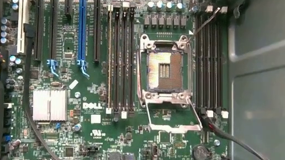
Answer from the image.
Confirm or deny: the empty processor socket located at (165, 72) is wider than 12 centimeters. Nope
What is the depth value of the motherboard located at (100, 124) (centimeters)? 30.2 centimeters
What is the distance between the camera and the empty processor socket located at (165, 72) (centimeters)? 30.4 centimeters
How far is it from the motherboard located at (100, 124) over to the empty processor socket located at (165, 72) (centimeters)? 11.5 centimeters
